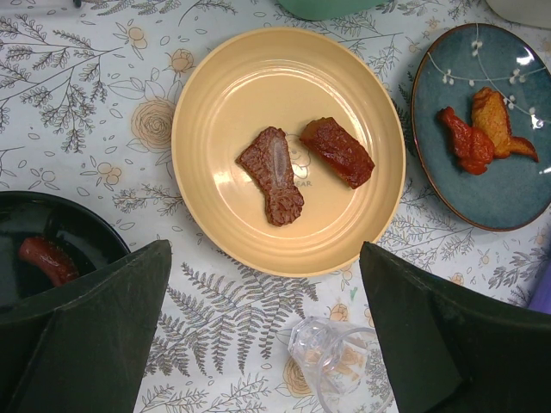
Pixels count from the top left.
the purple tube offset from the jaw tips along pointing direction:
7.1 cm
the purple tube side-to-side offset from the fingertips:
29.0 cm to the right
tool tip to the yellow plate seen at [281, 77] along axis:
18.8 cm
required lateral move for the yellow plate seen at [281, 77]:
right
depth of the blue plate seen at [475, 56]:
34.9 cm
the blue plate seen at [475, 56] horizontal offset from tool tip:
21.6 cm to the right
